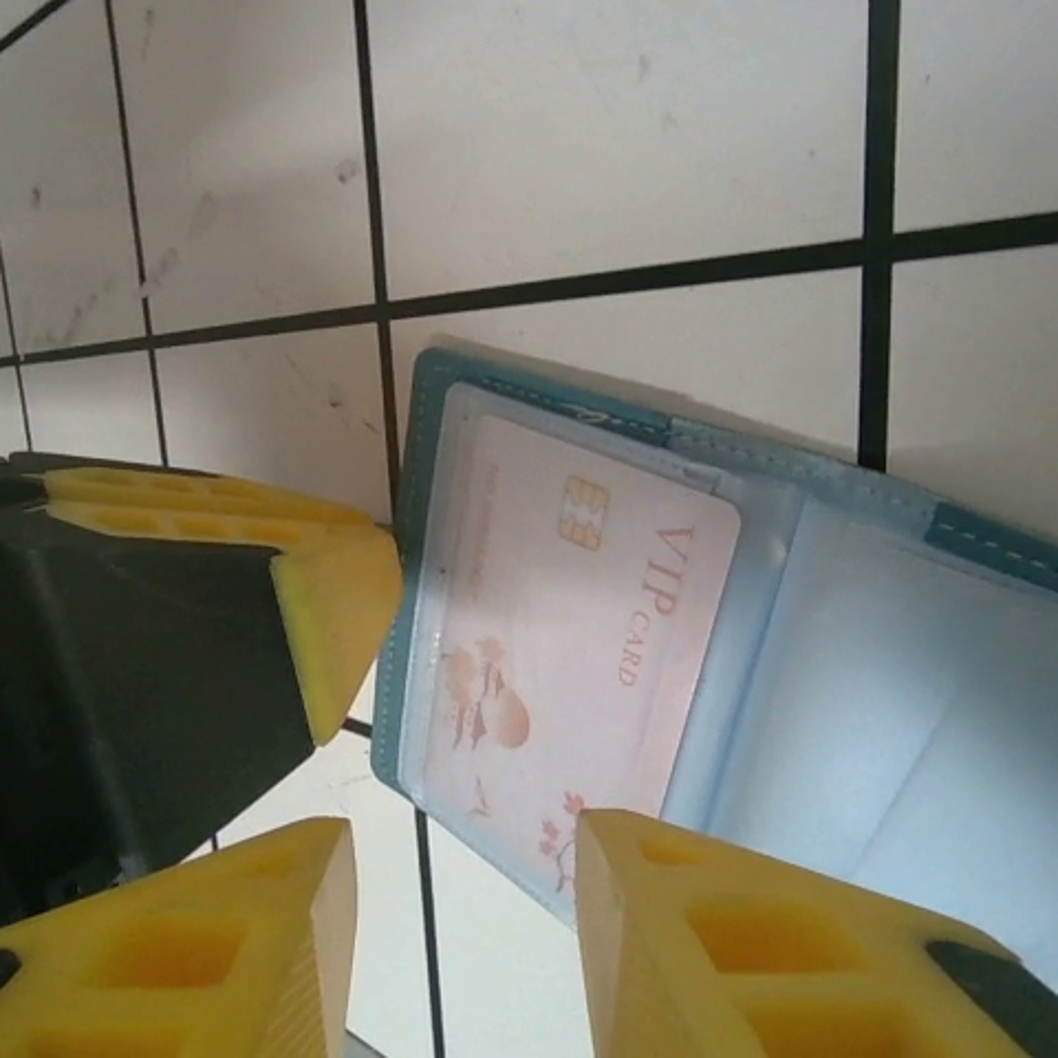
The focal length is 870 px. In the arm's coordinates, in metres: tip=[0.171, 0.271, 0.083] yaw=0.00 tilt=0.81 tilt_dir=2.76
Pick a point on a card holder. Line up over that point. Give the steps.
Card holder: pixel (977, 552)
Going straight down, the gripper lands at: (756, 687)
Gap right in the image ≈ 0.030 m
Gap up in the image ≈ 0.026 m
Image right, in the arm's axes = (cos(yaw), sin(yaw)) = (cos(0.00), sin(0.00)) = (1.000, 0.000)
Image up, in the arm's axes = (-sin(yaw), cos(yaw)) = (0.000, 1.000)
Move = gap right × image right + gap up × image up = 0.030 × (1.000, 0.000) + 0.026 × (0.000, 1.000) = (0.030, 0.026) m
Target = tip + move = (0.171, 0.271) + (0.030, 0.026) = (0.201, 0.297) m
Distance to move = √(0.030² + 0.026²) = 0.040 m
Lined up to begin with (within 0.02 m)? 0.040 ≥ 0.02, so no
